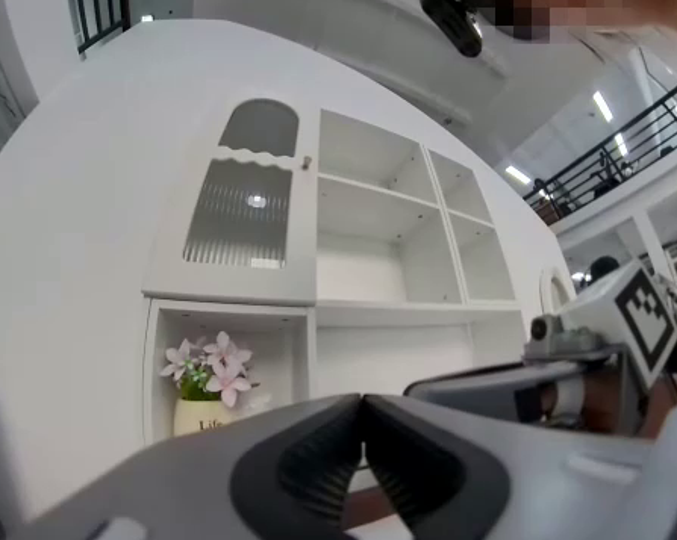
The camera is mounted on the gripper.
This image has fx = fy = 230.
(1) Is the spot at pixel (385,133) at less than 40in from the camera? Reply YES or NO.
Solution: YES
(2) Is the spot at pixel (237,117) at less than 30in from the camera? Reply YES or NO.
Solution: YES
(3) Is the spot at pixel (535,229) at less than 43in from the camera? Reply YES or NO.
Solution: NO
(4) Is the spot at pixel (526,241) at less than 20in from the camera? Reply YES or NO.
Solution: NO
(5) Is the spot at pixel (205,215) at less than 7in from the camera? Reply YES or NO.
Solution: NO
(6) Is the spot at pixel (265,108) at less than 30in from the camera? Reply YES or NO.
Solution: YES
